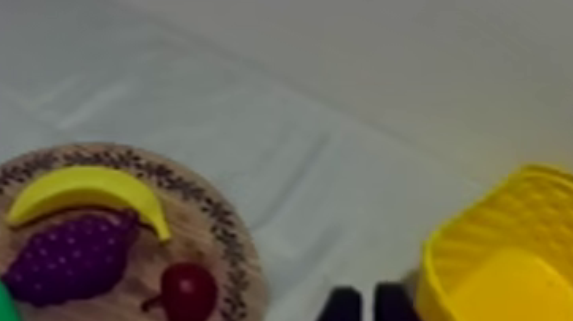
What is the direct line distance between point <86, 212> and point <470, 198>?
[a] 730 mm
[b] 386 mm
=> b
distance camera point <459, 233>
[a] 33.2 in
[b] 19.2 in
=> b
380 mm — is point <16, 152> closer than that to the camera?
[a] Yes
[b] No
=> b
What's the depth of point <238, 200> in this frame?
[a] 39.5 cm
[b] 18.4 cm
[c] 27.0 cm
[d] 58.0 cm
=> d
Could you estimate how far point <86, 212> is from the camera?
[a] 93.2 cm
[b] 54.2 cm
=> b
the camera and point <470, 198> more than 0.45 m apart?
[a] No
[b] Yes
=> b
